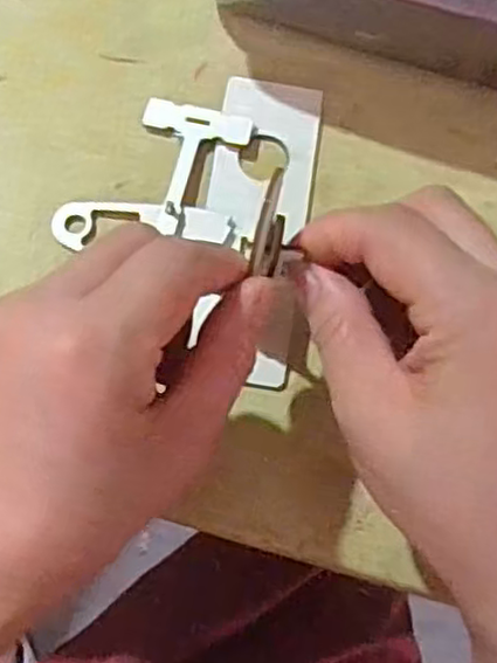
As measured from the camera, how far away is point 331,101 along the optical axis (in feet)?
1.274

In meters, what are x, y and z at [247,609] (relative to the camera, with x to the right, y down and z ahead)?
(-0.001, 0.173, 0.479)

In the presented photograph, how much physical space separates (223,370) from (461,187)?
0.178 m

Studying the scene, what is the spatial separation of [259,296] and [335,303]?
0.030 metres

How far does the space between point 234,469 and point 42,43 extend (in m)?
0.223

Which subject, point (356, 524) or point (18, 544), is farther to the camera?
point (356, 524)

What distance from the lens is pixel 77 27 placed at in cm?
38.3

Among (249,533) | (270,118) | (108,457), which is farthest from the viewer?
(270,118)

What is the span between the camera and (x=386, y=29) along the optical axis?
0.375 meters

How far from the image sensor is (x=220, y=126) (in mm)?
370

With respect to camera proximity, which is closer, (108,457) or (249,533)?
(108,457)

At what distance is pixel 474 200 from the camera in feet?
1.233

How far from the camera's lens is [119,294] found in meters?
0.226

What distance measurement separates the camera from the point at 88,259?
0.241m

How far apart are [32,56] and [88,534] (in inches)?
9.62

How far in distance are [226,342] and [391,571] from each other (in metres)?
0.128

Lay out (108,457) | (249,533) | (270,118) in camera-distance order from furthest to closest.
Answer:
(270,118), (249,533), (108,457)

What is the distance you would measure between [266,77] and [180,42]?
0.044 m

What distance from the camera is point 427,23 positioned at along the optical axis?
36.9cm

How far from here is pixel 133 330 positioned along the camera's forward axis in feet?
0.718

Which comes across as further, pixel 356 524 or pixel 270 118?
pixel 270 118

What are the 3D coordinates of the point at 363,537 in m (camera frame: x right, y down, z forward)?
(0.045, 0.084, 0.317)

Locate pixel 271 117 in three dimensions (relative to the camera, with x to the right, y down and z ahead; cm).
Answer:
(0.9, -9.8, 37.5)
